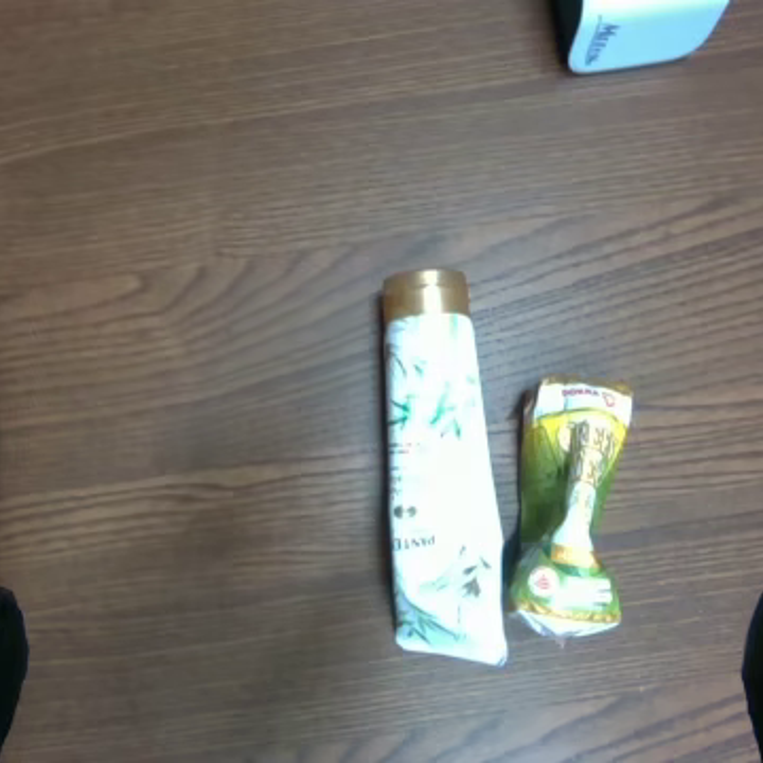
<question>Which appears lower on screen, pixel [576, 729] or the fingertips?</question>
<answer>pixel [576, 729]</answer>
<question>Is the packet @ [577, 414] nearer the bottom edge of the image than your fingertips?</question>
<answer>no</answer>
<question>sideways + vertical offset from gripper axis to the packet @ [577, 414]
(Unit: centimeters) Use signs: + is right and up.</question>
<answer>[10.9, -10.3]</answer>
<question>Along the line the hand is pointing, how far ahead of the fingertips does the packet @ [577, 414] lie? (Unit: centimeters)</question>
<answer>25.1</answer>
